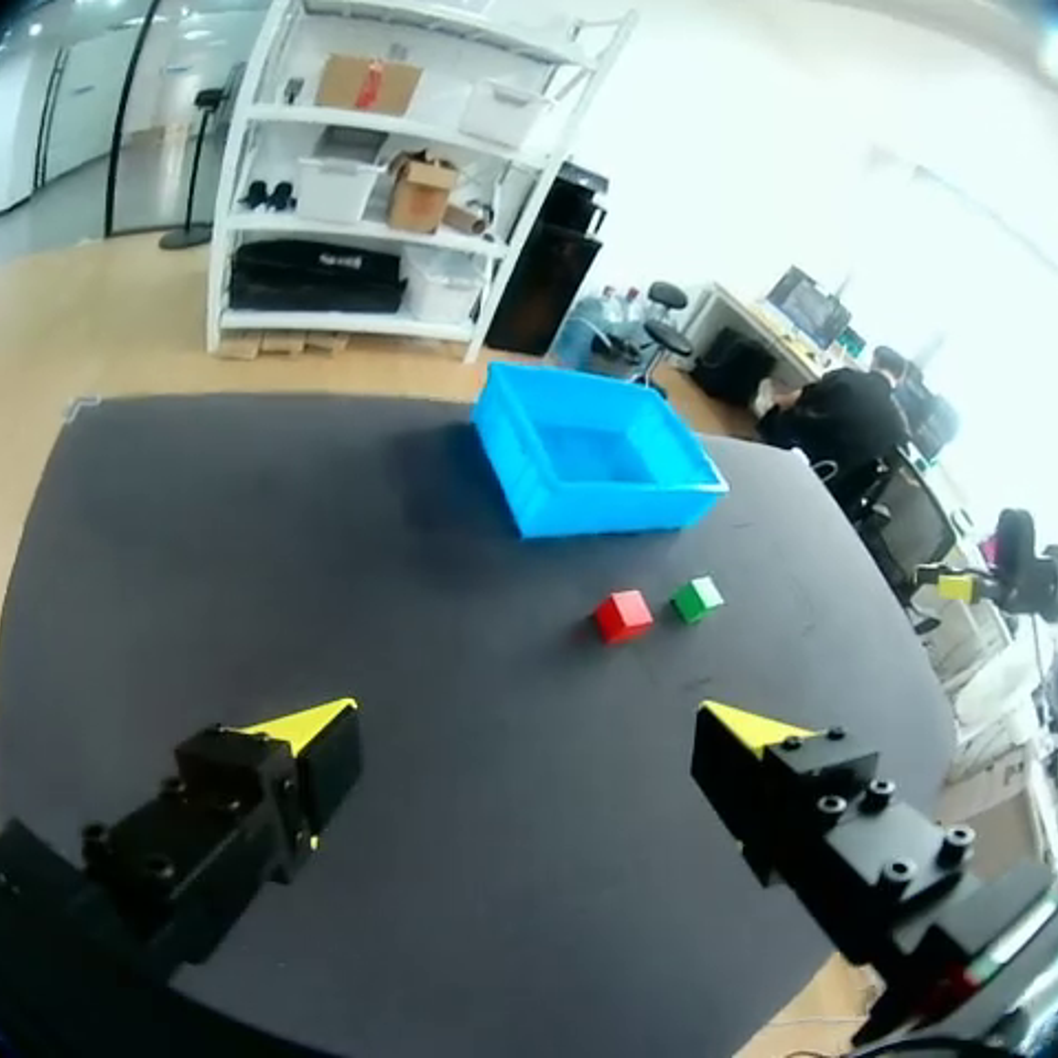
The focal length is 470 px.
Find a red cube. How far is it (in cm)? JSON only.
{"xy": [624, 618], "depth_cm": 34.5}
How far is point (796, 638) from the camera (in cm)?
46.1
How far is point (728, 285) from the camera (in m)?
2.375
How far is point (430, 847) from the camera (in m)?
0.216
